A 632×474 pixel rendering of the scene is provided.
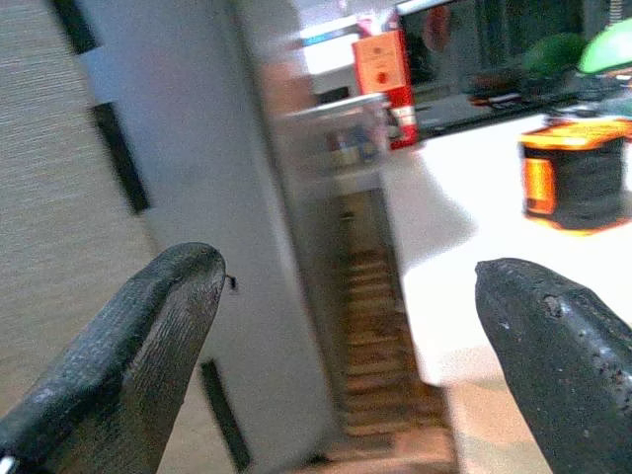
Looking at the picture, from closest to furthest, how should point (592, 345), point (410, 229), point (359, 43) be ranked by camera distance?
1. point (592, 345)
2. point (410, 229)
3. point (359, 43)

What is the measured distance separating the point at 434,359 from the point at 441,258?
11.4 centimetres

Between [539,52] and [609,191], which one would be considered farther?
[539,52]

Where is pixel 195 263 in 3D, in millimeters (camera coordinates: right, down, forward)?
(-26, 6, 85)

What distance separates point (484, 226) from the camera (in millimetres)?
343

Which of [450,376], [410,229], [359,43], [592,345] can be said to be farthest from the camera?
[359,43]

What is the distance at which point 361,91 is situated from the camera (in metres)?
0.825

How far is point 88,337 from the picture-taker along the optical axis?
0.061m

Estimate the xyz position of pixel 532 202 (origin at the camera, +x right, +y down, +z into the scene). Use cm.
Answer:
(16.1, -2.3, 29.3)

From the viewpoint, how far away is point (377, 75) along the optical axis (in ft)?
2.684

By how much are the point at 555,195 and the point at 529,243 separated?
0.128ft

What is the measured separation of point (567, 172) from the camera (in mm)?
263

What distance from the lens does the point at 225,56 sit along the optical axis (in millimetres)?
293

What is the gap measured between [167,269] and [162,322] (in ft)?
0.045

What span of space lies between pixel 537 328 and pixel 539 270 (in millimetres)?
15

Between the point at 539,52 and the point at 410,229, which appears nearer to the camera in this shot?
the point at 410,229

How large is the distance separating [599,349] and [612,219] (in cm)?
26.1

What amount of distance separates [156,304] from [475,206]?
0.378 m

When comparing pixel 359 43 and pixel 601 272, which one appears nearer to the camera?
pixel 601 272

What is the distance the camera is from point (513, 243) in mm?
300

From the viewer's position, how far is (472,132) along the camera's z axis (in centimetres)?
80.4

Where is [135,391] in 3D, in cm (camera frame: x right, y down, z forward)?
(-2.7, 2.4, 6.0)

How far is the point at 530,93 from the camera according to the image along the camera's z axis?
85.2cm
